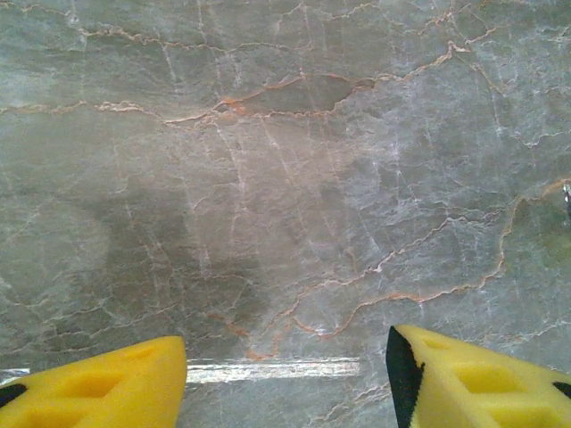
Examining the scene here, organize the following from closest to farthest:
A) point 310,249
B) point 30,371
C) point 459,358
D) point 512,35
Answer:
point 459,358 → point 30,371 → point 310,249 → point 512,35

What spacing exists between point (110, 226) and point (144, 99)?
0.05 meters

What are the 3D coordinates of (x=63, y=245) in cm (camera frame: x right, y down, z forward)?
(-7.5, 1.1, 12.0)

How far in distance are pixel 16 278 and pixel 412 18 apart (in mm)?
203

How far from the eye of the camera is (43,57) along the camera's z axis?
11.8 centimetres

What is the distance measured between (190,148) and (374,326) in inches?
4.51

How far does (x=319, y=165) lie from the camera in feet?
0.51

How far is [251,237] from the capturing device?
14.4 cm

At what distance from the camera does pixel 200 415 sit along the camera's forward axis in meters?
0.14

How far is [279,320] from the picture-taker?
0.15 m

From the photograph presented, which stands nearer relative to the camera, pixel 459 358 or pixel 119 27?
pixel 459 358

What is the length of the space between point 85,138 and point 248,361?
0.345 ft

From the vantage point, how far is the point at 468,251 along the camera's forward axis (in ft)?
0.61

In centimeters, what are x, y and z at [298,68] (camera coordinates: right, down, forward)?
(0.7, -6.3, 15.1)

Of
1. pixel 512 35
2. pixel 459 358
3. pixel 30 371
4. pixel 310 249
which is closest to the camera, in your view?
pixel 459 358

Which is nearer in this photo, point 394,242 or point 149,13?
point 149,13

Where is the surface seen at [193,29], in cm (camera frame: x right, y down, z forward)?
(-3.4, -7.2, 13.6)

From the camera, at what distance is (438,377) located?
0.07 metres

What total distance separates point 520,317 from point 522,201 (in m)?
0.07

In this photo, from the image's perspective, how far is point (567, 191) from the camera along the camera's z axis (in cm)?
21.4

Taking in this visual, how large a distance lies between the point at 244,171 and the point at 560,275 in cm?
20.5

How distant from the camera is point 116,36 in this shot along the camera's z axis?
126mm
